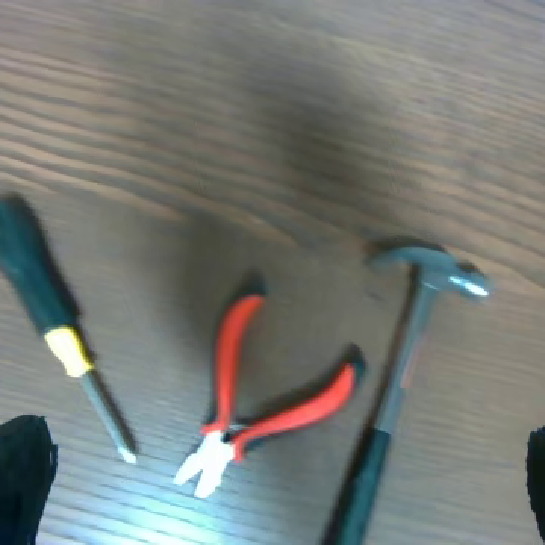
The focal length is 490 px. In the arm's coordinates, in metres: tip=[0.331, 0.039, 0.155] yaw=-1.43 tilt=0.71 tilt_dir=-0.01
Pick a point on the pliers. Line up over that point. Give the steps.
Pliers: pixel (227, 438)
Spot straight below the gripper: (249, 414)
Gap right in the picture ≈ -0.011 m
Gap up in the picture ≈ -0.012 m
Picture right, in the arm's axes = (cos(yaw), sin(yaw)) = (cos(-1.43), sin(-1.43)) = (0.140, -0.990)
Picture up, in the arm's axes = (-sin(yaw), cos(yaw)) = (0.990, 0.140)
Move = gap right × picture right + gap up × picture up = -0.011 × (0.140, -0.990) + (-0.012) × (0.990, 0.140) = (-0.013, 0.009) m
Target = tip + move = (0.331, 0.039) + (-0.013, 0.009) = (0.318, 0.048) m
Length of the move = √((-0.013)² + 0.009²) = 0.016 m
Already lined up (within 0.02 m)? 0.016 < 0.02, so yes
